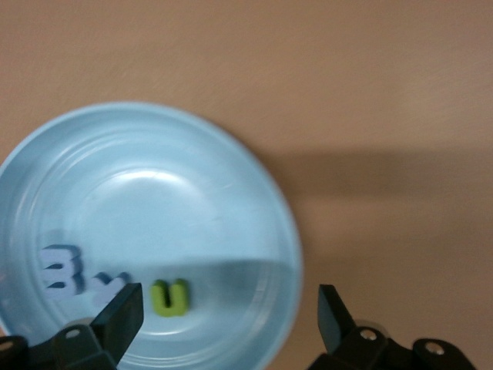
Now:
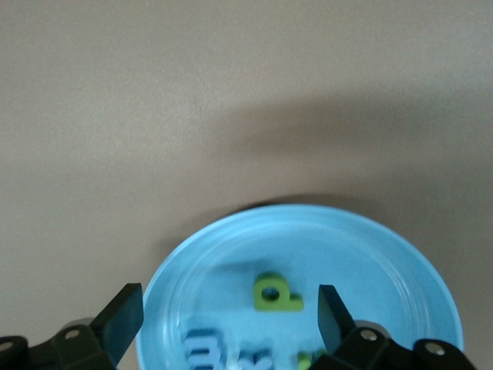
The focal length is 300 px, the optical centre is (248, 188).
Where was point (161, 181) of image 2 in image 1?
[39, 82]
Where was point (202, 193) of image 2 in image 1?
[78, 100]
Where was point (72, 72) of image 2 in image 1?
out of view
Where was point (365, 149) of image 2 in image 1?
[236, 75]
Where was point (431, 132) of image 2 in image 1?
[299, 66]
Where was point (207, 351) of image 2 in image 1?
[61, 266]
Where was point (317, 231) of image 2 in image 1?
[180, 149]
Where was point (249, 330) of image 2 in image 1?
[109, 250]
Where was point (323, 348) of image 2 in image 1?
[180, 278]
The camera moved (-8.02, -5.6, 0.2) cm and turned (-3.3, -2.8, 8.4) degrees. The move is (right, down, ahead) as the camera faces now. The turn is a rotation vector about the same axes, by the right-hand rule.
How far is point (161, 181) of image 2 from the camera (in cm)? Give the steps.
Match in image 1: (39, 82)
Lens distortion: small
With the camera's turn undone = (39, 82) rotated by (3.3, 2.8, -8.4) degrees = (42, 97)
Parallax in x = 42 - 161 = -119 px
Pixels from centre = 42 - 248 = -206 px
Depth = (focal length × move right - pixels from centre × move ahead) / parallax = (300 × (-8.02) - (-206) × 0.2) / (-119) = (-2406 - (-41.2)) / (-119) = -2364.8 / (-119) = 19.9 cm
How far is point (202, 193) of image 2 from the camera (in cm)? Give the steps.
Match in image 1: (78, 100)
Lens distortion: small
With the camera's turn undone = (78, 100) rotated by (3.3, 2.8, -8.4) degrees = (82, 108)
Parallax in x = 82 - 202 = -120 px
Pixels from centre = 82 - 248 = -166 px
Depth = (focal length × move right - pixels from centre × move ahead) / parallax = (300 × (-8.02) - (-166) × 0.2) / (-120) = (-2406 - (-33.2)) / (-120) = -2372.8 / (-120) = 19.8 cm
